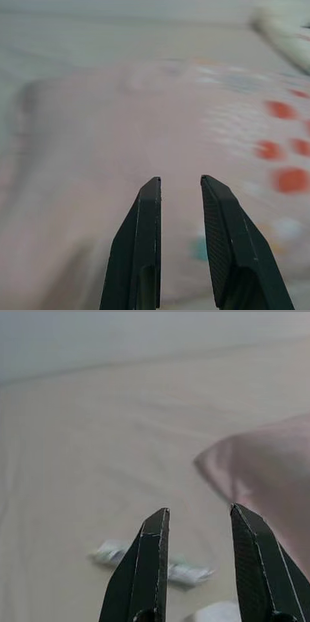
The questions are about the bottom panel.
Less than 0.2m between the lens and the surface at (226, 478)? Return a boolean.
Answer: False
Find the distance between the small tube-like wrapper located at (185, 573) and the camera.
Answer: Around 0.364m
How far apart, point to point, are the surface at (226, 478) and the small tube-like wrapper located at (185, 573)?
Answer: Around 0.183m
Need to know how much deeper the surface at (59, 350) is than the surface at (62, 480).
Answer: Around 0.302m
